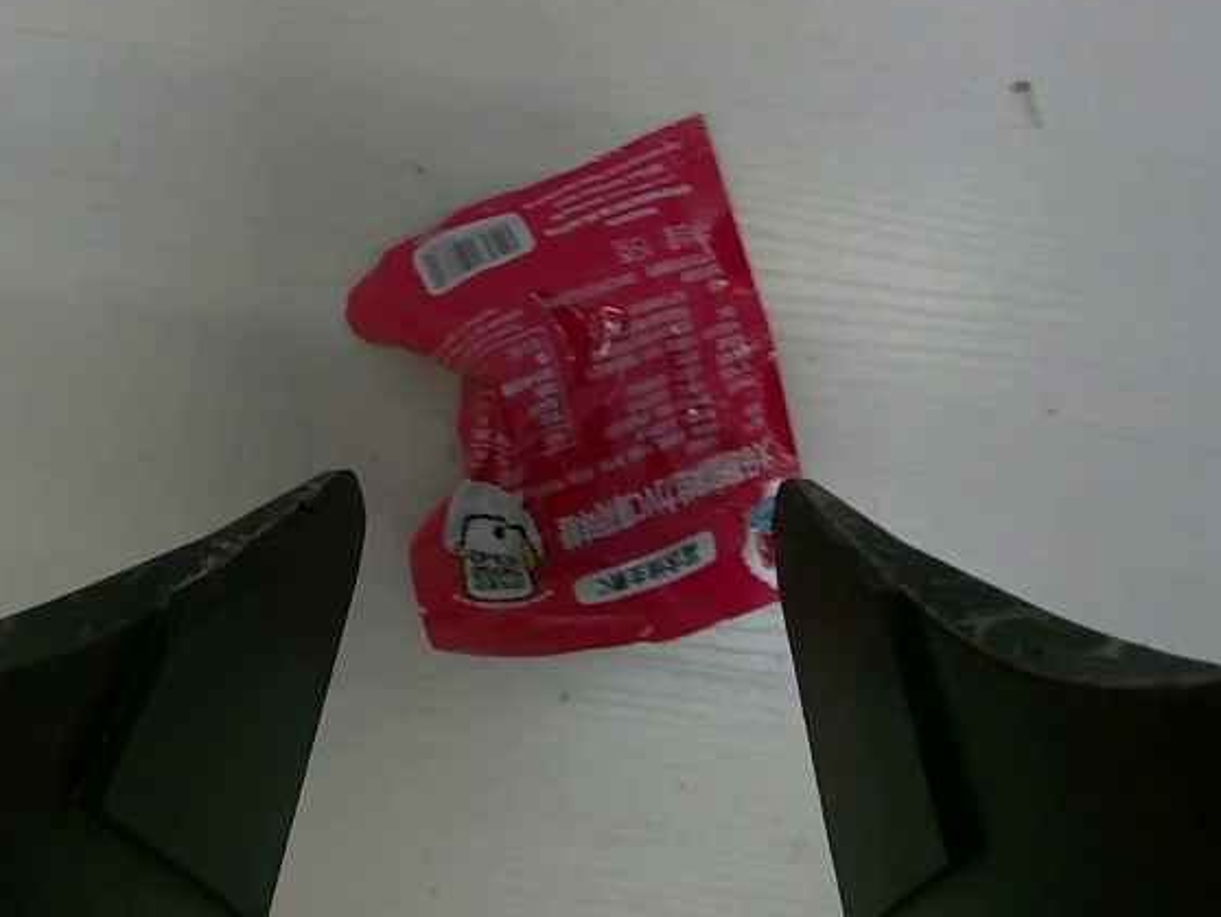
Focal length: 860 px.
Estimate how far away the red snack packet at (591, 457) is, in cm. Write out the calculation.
True size ≈ 9.7 cm
Opposite edges: (525, 191), (637, 639)
Size in the image = √((637 − 525)² + (639 − 191)²) = 462 px
Depth = focal length × true size / size in the image = 860 × 9.7 / 462 = 18.1 cm
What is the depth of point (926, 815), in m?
0.080
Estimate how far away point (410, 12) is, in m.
0.173
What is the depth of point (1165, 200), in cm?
17.9
